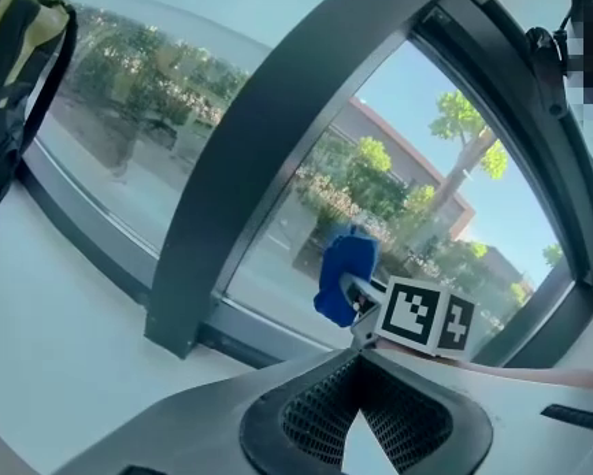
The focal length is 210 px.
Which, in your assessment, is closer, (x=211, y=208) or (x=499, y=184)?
(x=211, y=208)

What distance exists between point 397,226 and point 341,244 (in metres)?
0.15

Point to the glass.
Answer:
(322, 174)

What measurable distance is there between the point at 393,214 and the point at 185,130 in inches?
15.59

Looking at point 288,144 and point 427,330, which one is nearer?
point 427,330

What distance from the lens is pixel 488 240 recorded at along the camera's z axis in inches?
13.95

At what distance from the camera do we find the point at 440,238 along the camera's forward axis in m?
0.37

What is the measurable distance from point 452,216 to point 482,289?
0.901 ft

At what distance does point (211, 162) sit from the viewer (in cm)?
20.2

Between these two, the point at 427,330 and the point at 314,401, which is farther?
the point at 427,330

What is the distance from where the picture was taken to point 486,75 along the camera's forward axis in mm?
184

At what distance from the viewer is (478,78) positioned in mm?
200

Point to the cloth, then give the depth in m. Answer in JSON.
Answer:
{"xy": [337, 260], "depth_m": 0.310}

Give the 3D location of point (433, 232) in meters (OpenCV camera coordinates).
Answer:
(0.280, -0.014, 0.366)

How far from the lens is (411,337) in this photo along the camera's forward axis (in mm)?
150

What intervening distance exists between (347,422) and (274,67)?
0.885 feet

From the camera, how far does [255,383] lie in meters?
0.07

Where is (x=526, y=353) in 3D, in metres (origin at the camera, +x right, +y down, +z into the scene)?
(0.719, 0.390, 0.346)

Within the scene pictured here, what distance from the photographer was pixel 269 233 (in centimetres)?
37.9
